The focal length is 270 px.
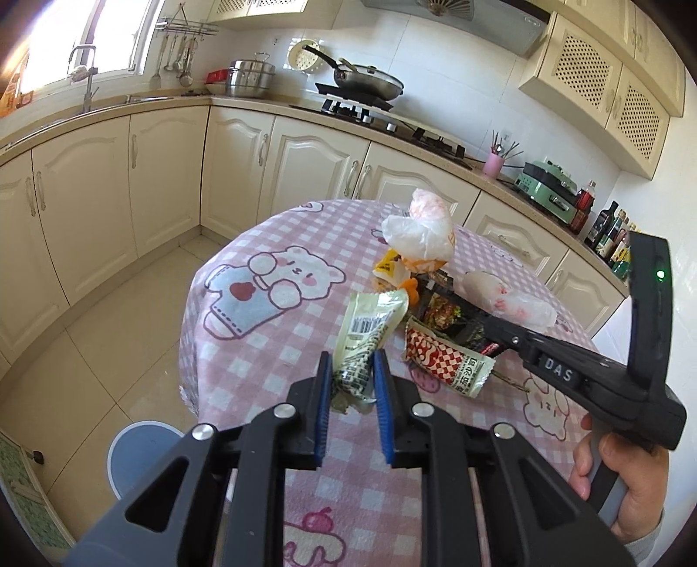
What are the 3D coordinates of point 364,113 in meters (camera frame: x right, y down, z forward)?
(0.055, -0.733, 0.932)

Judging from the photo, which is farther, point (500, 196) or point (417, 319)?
point (500, 196)

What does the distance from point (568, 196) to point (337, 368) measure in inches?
42.83

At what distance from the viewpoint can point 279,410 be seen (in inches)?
3.10

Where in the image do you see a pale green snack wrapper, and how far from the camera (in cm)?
(370, 322), 14.2 cm

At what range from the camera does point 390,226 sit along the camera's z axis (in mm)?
221

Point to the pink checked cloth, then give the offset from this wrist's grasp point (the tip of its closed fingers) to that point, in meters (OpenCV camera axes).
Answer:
(270, 349), offset (-0.052, 0.003, 0.037)

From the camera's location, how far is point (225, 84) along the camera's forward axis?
44.47 inches

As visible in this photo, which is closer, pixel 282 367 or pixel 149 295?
pixel 282 367

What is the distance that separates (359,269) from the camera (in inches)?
10.57

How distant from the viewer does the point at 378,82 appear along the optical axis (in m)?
0.87

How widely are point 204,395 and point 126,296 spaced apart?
119.1 cm

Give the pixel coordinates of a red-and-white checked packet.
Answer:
[448, 356]

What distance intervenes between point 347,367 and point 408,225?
0.476ft

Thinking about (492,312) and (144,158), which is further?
(144,158)

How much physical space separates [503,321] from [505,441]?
15.2cm

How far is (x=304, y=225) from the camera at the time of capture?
30.4cm

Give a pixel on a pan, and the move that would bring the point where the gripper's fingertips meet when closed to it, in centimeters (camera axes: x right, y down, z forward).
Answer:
(368,83), offset (7.4, -90.0, 73.8)

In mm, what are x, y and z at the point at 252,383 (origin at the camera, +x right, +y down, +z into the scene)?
(-58, 54, 145)

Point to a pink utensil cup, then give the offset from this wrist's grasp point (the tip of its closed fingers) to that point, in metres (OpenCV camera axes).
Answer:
(493, 164), offset (0.659, -0.622, 0.887)

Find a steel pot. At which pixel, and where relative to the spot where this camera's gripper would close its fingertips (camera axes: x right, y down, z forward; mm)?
[250,78], offset (-556, -1213, 931)

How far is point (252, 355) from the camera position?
15.9cm

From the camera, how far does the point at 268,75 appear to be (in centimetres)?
111.1
